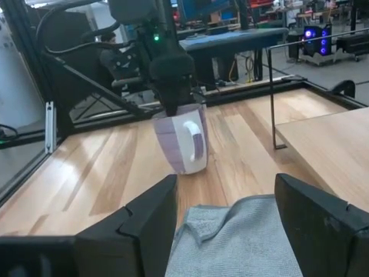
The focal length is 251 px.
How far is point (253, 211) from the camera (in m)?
0.287
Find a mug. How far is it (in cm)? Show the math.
Position in the image: (183, 140)
Edge pixels: (178, 109), (188, 174)
Apparent size = √((188 − 178)² + (174 − 109)²) = 66 px
Actual size ≈ 10.9 cm
Distance = focal length × actual size / apparent size = 251 × 10.9 / 66 = 41.5 cm
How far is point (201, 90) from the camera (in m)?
0.871
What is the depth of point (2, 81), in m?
3.476
